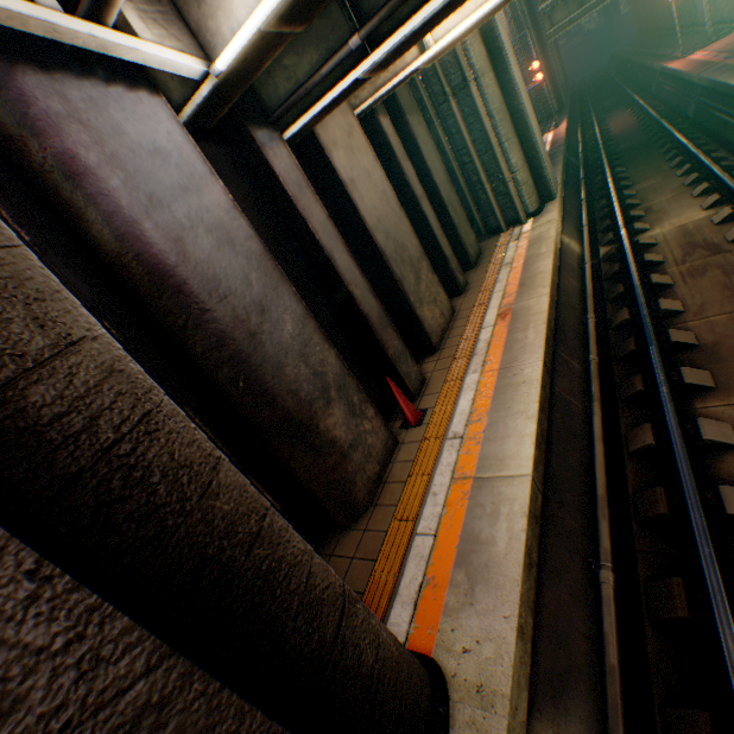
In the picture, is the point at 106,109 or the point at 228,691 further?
the point at 106,109

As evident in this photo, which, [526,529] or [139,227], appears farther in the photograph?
[526,529]

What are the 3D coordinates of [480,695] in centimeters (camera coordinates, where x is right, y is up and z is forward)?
(80, -230, 268)

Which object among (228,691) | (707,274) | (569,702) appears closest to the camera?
(228,691)

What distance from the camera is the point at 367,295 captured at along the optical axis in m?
5.71

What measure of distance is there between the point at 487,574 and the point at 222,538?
2552mm

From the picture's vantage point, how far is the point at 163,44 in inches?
127

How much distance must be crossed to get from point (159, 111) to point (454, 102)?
8296mm

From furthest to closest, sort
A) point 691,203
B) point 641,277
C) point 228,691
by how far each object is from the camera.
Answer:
1. point 691,203
2. point 641,277
3. point 228,691

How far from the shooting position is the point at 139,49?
3014 mm

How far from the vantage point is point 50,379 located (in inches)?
54.3

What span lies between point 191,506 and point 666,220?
38.3 ft

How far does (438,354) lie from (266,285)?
150 inches

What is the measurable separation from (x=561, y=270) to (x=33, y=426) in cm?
925

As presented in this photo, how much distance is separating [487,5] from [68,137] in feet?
18.2

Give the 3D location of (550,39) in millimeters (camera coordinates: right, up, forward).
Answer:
(13578, 24173, 27991)

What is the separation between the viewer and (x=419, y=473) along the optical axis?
15.6 ft

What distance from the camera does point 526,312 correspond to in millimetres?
6592

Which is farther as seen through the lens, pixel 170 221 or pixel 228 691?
pixel 170 221

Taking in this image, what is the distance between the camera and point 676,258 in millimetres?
7703

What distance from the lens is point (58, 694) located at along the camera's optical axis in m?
0.95

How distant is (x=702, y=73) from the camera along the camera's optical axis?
44.9 ft

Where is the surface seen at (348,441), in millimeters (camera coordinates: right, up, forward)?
(-226, -921, 4708)
